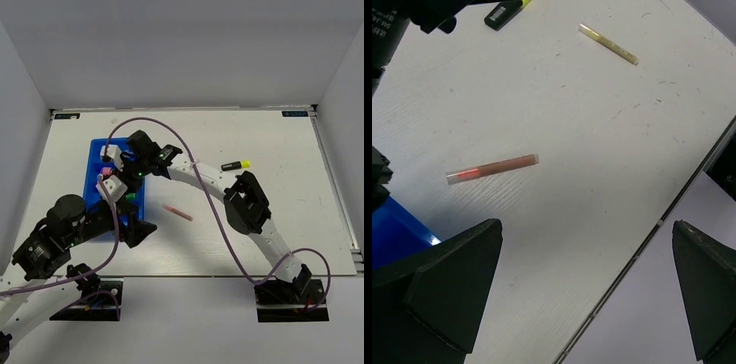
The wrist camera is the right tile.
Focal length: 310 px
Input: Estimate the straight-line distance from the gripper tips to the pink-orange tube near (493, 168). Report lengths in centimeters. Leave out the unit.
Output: 29.4
